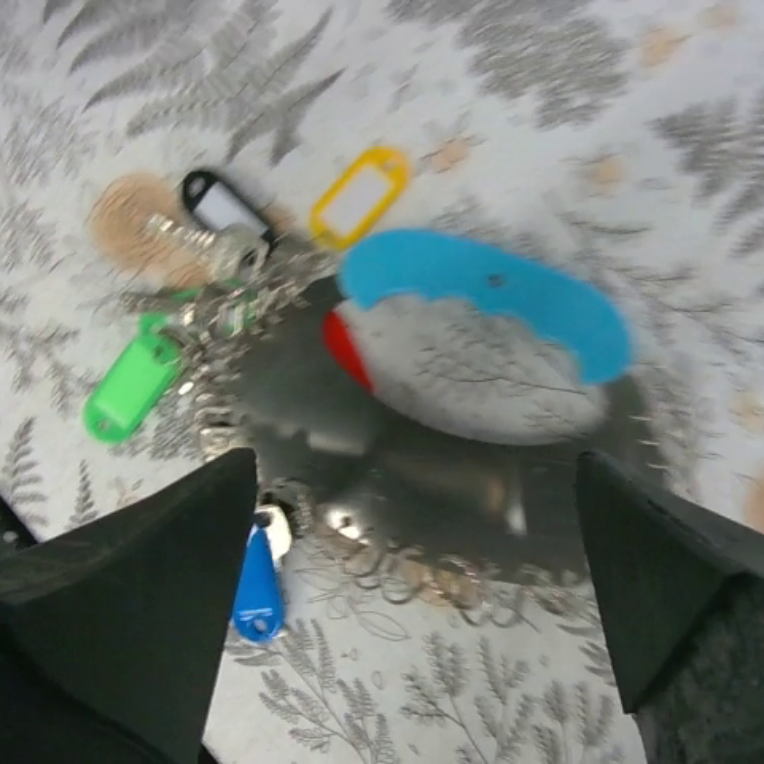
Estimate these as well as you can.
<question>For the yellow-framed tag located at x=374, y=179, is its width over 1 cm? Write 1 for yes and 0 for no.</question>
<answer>1</answer>
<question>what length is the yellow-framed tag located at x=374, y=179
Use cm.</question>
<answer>4.7</answer>
